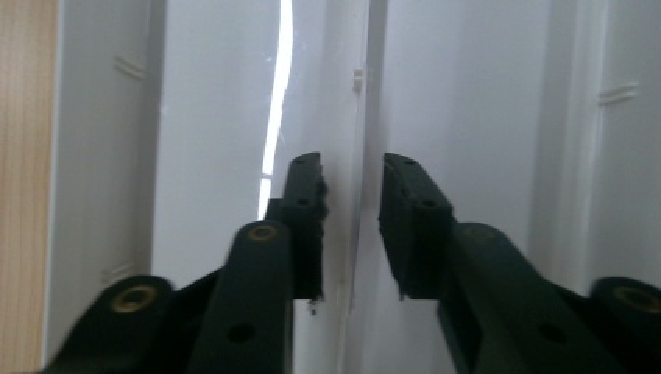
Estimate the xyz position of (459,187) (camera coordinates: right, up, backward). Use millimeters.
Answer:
(77, 0, -203)

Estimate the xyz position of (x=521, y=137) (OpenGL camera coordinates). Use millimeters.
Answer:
(114, 30, -201)

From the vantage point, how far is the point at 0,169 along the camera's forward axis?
8.68 inches

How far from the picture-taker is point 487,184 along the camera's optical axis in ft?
0.67

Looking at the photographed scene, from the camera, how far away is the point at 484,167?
203 millimetres

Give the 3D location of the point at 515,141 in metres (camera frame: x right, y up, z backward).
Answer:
(0.110, 0.028, -0.202)

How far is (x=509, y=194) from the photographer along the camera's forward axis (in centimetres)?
20.3

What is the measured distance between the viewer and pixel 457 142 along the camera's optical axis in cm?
20.3

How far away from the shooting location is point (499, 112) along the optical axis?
0.20 m

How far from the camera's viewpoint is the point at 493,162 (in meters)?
0.20

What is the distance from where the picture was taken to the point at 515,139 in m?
0.20

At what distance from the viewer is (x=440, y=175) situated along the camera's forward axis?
203 millimetres
